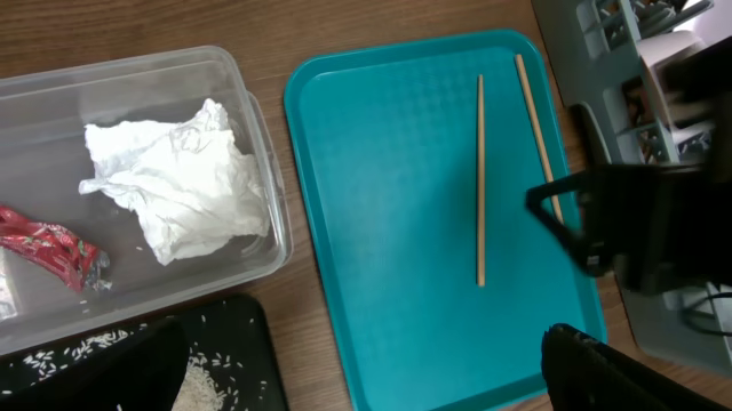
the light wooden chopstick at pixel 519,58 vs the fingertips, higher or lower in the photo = higher
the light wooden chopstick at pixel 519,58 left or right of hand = right
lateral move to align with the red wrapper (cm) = 28.0 to the left
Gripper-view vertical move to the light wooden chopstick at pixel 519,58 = up
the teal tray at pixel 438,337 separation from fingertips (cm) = 34.1
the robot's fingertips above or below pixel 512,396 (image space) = above
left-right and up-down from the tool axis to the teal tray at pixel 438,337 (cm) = 7.9 to the right / 23.7 down
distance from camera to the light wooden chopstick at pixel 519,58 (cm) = 44.1
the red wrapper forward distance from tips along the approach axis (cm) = 20.3
